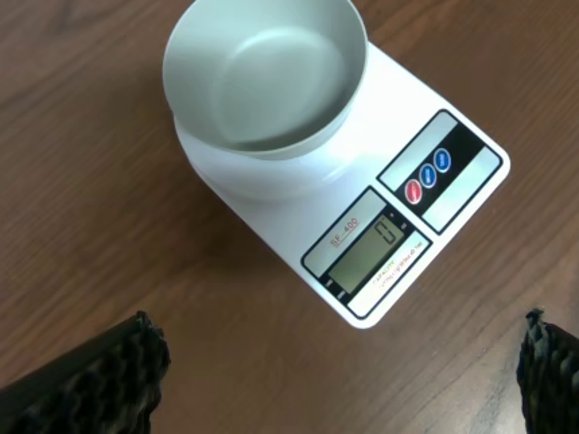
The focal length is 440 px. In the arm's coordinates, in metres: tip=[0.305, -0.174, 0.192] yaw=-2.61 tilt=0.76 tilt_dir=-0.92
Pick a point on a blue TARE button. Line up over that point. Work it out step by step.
Blue TARE button: pixel (442, 155)
Spot straight below the gripper: (375, 332)
Offset right in the image ≈ 0.047 m
Offset up in the image ≈ 0.113 m
Image right, in the arm's axes = (cos(yaw), sin(yaw)) = (cos(-2.61), sin(-2.61)) = (-0.862, -0.507)
Image up, in the arm's axes = (-sin(yaw), cos(yaw)) = (0.507, -0.862)
Move = offset right · image right + offset up · image up = 0.047 · (-0.862, -0.507) + 0.113 · (0.507, -0.862) = (0.017, -0.121) m
New position = tip + move = (0.305, -0.174) + (0.017, -0.121) = (0.322, -0.295) m
Distance to move = √(0.017² + (-0.121)²) = 0.122 m
Lined up already (within 0.02 m)? 0.122 ≥ 0.02, so no
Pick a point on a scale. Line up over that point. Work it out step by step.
Scale: pixel (358, 206)
Spot straight below the gripper: (375, 332)
Offset right in the image ≈ -0.009 m
Offset up in the image ≈ 0.078 m
Image right, in the arm's axes = (cos(yaw), sin(yaw)) = (cos(-2.61), sin(-2.61)) = (-0.862, -0.507)
Image up, in the arm's axes = (-sin(yaw), cos(yaw)) = (0.507, -0.862)
Move = offset right · image right + offset up · image up = -0.009 · (-0.862, -0.507) + 0.078 · (0.507, -0.862) = (0.047, -0.063) m
New position = tip + move = (0.305, -0.174) + (0.047, -0.063) = (0.352, -0.237) m
Distance to move = √(0.047² + (-0.063)²) = 0.079 m
Lined up already (within 0.02 m)? 0.079 ≥ 0.02, so no
